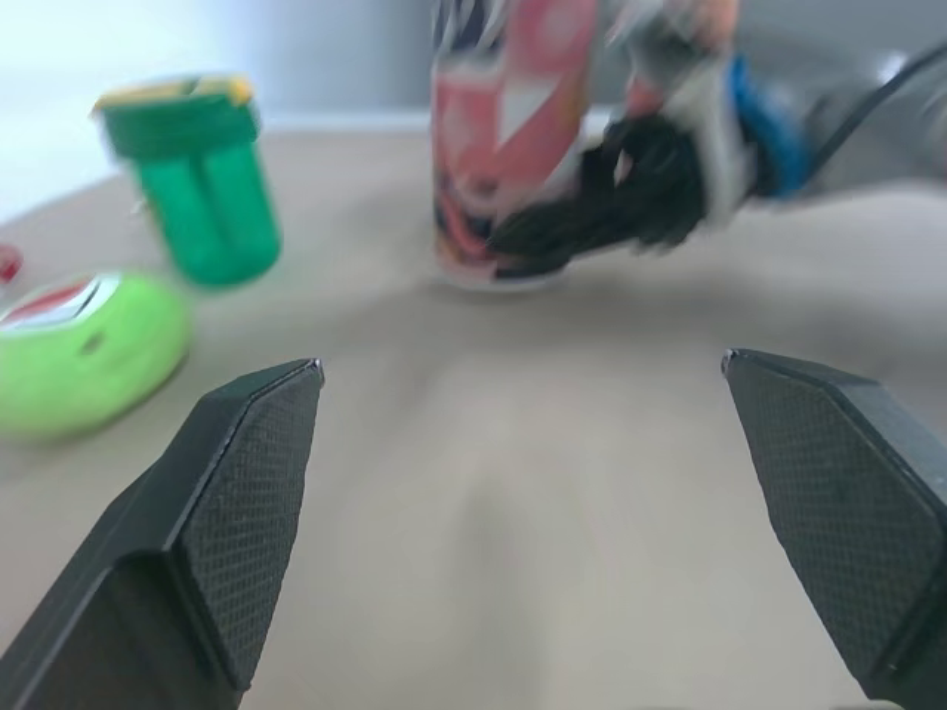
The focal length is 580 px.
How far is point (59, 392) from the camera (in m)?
0.235
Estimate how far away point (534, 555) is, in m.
0.189
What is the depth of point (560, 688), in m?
0.152
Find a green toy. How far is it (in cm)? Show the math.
Location: (91, 343)
Opposite edges: (95, 275), (95, 426)
Span in pixels = 426 − 275 = 151 px
Actual span ≈ 6.9 cm
Distance = focal length × actual span ÷ span in pixels = 580 × 6.9 ÷ 151 = 26.5 cm
